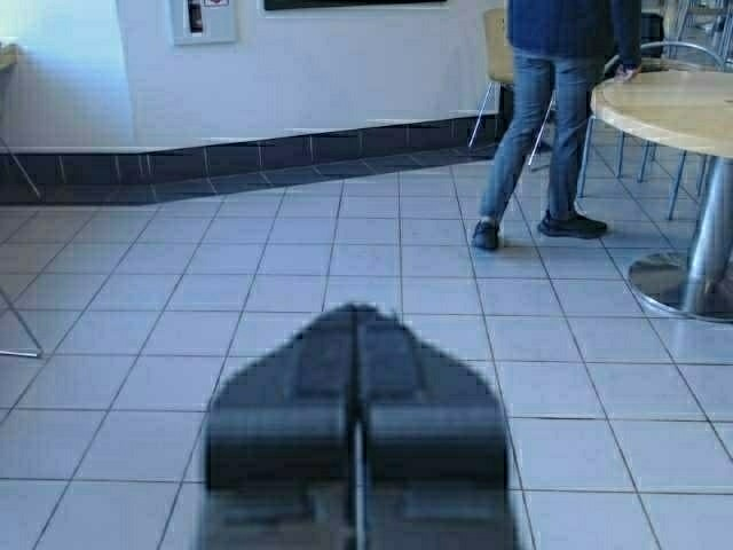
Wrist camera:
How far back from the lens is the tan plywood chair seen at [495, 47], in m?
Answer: 3.3
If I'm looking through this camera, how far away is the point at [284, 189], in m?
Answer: 3.2
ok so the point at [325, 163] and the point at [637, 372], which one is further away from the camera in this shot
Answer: point at [325, 163]
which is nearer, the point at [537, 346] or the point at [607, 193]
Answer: point at [537, 346]
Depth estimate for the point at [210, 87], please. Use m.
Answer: 3.1
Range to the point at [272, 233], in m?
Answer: 2.9
